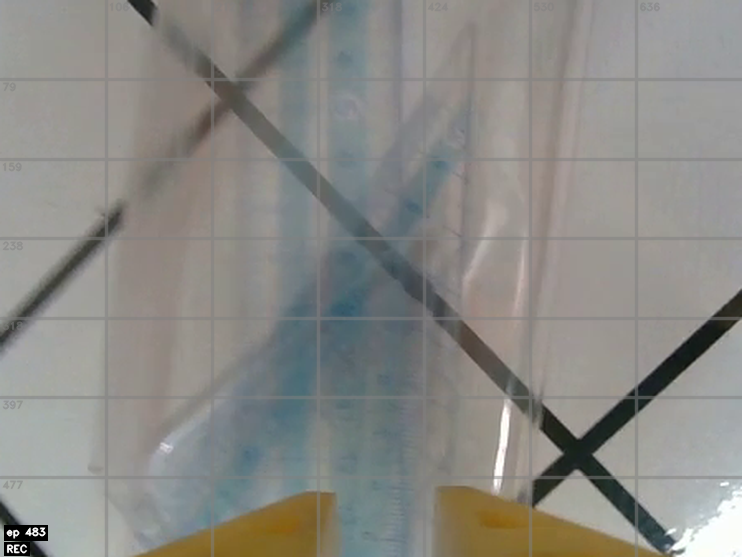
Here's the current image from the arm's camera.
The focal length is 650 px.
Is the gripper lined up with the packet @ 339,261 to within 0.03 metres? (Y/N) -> Y
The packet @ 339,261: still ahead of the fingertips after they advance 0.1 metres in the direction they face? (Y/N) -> N
